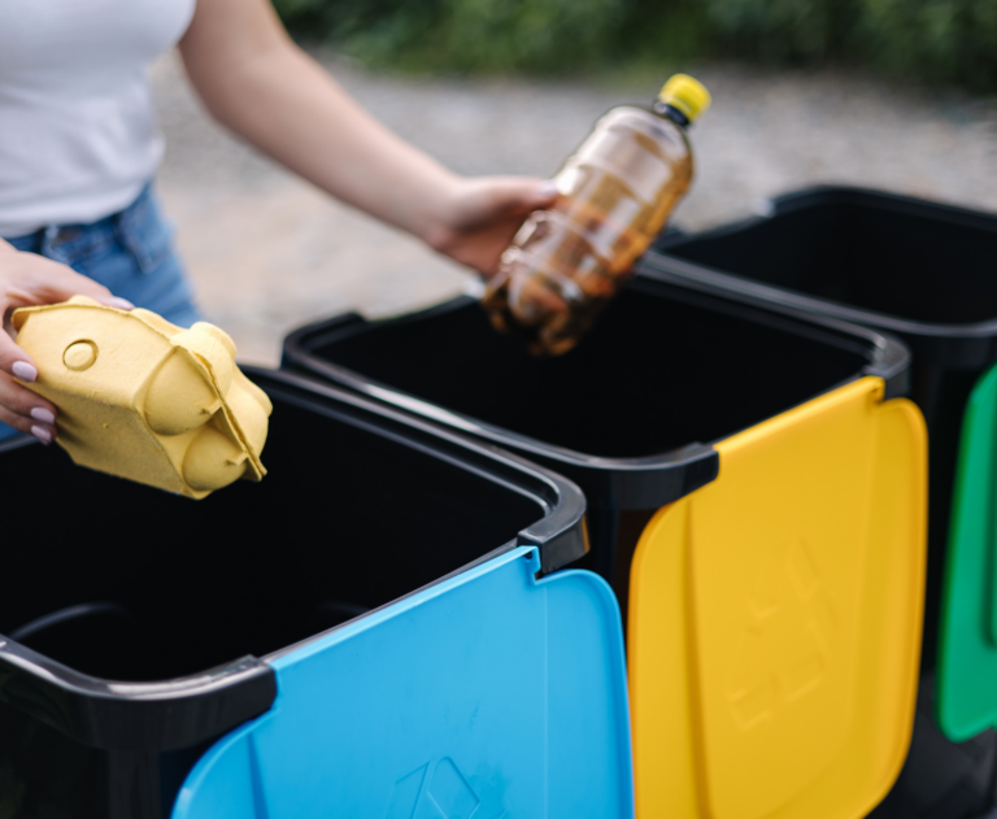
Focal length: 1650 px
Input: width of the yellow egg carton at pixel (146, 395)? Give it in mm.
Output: 84 mm
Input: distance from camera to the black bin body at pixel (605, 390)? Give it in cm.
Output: 123.5 cm
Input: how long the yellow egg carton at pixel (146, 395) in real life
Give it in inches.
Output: 5.5 in
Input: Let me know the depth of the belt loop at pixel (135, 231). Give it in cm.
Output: 103.2 cm
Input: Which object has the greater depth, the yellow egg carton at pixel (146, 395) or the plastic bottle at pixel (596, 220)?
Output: the plastic bottle
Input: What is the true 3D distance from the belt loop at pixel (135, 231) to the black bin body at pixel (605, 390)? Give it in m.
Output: 0.380 m
